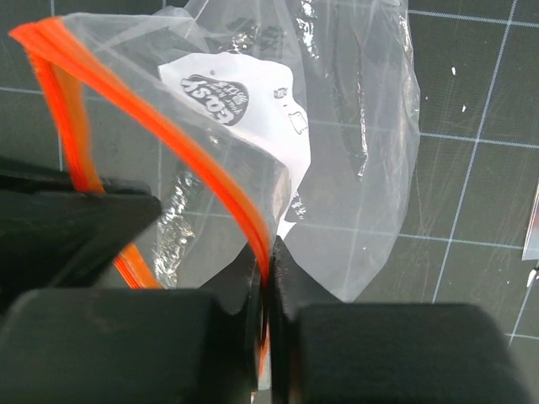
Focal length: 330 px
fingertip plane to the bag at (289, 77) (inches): 8.1
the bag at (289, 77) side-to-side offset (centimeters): right 1.9
